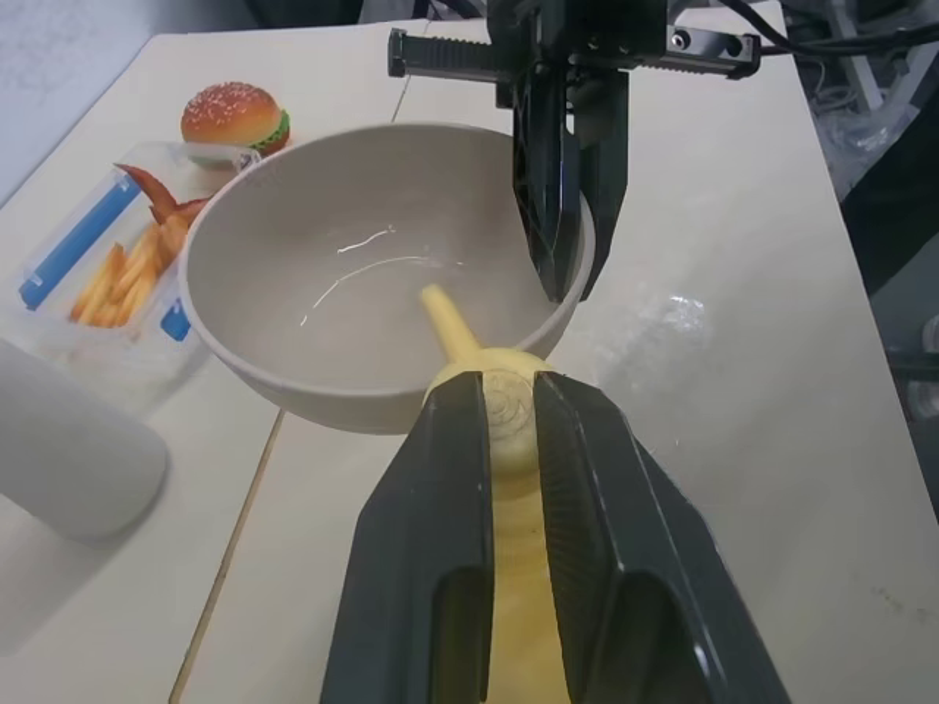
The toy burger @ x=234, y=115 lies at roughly 46 cm from the camera.
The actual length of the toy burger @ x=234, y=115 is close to 8 cm.
